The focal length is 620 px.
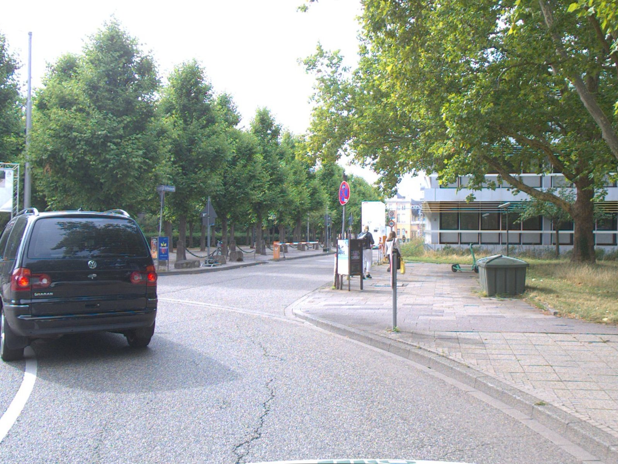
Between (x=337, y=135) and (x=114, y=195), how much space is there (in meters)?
9.35

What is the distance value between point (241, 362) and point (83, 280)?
6.54 feet

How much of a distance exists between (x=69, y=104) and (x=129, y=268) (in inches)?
790

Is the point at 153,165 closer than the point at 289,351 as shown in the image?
No

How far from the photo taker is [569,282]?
16.7 metres

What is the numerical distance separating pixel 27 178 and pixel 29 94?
3559 mm

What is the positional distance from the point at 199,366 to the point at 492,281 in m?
8.66

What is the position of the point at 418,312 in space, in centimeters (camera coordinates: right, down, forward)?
(193, 135, 1093)

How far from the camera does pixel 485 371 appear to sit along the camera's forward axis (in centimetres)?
629

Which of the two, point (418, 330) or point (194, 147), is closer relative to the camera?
point (418, 330)

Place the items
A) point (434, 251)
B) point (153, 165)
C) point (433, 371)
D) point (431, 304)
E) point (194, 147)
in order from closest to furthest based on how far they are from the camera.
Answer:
point (433, 371), point (431, 304), point (153, 165), point (194, 147), point (434, 251)

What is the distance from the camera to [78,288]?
7073 mm

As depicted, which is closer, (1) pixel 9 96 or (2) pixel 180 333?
(2) pixel 180 333

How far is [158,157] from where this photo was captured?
25.3 m

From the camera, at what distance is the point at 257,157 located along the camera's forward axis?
1624 inches

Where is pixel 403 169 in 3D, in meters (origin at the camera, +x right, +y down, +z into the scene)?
(4.62, -2.89, 30.34)

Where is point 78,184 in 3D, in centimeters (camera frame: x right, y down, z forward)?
(-918, -181, 2521)

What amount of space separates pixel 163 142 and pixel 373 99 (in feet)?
29.3

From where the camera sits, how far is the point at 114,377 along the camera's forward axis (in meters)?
6.68

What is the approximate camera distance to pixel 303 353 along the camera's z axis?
7780 millimetres

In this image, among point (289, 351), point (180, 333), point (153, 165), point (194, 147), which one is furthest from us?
point (194, 147)

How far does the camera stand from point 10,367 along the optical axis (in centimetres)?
725

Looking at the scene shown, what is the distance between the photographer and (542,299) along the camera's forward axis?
1195 cm
